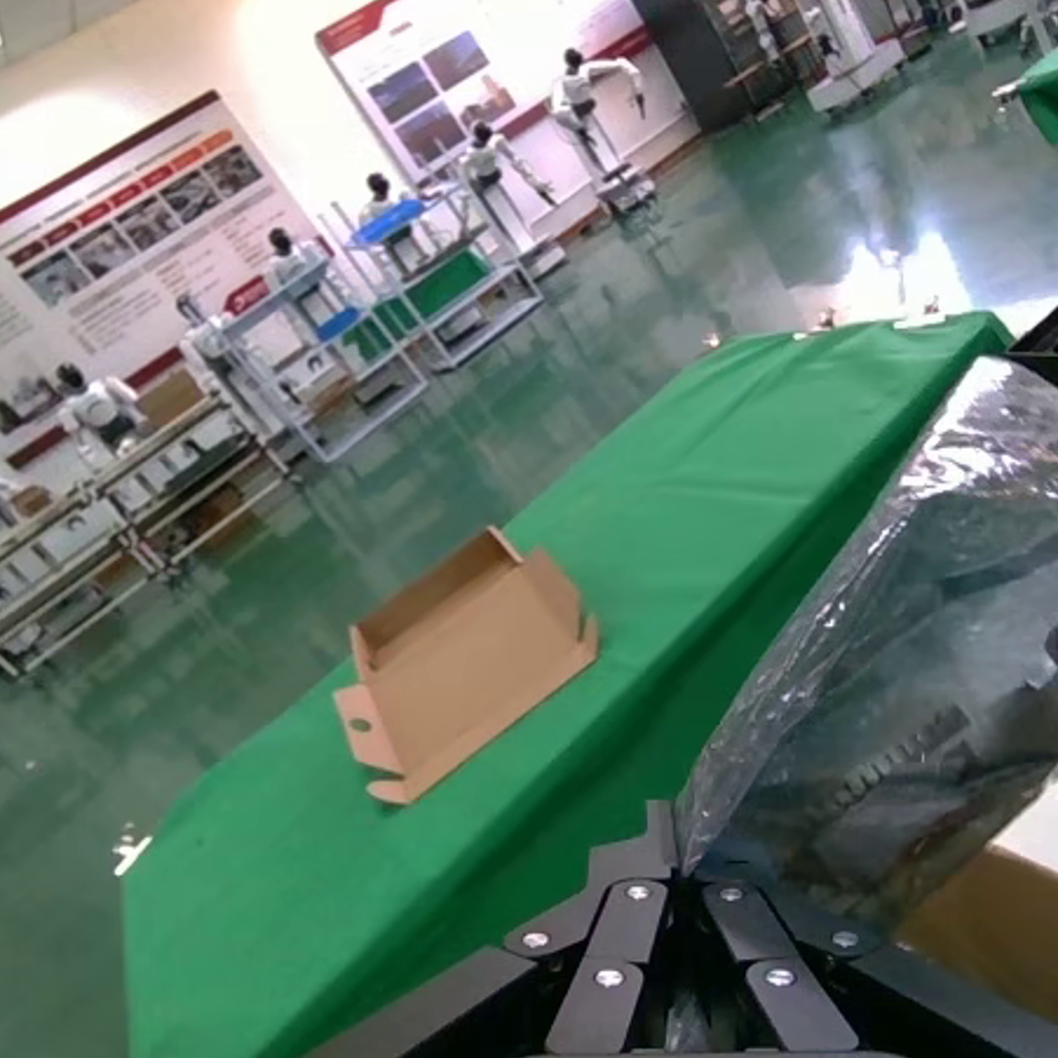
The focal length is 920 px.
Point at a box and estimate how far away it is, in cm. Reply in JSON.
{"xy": [486, 634], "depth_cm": 110.8}
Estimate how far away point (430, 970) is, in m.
0.795
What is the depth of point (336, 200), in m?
7.932
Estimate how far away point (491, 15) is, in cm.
836.2
